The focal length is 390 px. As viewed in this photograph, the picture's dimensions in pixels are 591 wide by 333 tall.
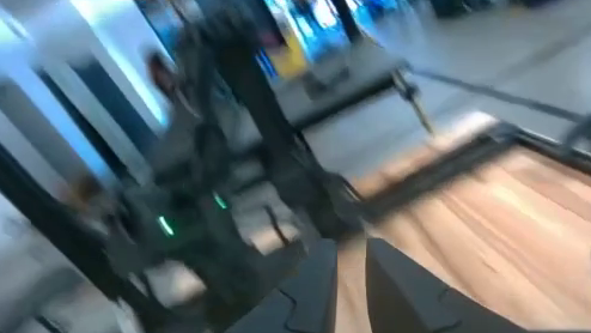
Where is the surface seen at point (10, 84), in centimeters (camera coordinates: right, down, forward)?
(-278.4, -79.3, 397.7)

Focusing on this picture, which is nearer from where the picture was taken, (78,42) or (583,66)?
(583,66)

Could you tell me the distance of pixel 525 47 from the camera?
3.126 meters

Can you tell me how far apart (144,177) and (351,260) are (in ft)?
1.205

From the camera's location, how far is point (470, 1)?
4.714 metres

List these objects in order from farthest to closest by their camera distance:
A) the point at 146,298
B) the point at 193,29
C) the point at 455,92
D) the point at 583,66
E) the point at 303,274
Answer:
1. the point at 455,92
2. the point at 583,66
3. the point at 146,298
4. the point at 193,29
5. the point at 303,274

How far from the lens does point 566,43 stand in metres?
2.834

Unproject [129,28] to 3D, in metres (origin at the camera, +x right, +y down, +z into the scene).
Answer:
(-1.778, -1.480, 4.359)

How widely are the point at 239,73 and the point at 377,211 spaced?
0.328 meters

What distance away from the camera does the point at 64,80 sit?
4.346m

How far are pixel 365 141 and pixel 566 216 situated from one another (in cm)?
251.4

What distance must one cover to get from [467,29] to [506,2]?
0.611 meters

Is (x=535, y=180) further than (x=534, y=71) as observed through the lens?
No

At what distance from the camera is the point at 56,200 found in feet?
1.934

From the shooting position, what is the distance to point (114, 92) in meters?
4.559

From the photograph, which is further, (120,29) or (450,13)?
(450,13)

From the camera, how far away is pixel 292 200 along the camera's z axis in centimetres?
65.5

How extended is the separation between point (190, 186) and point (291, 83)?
0.873 meters

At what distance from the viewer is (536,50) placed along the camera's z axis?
2985mm

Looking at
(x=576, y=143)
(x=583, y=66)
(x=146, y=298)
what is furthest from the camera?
(x=583, y=66)

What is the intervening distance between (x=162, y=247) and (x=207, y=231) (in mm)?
51

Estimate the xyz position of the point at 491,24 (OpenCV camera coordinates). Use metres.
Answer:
(2.047, -1.478, 4.028)

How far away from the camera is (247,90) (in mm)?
584
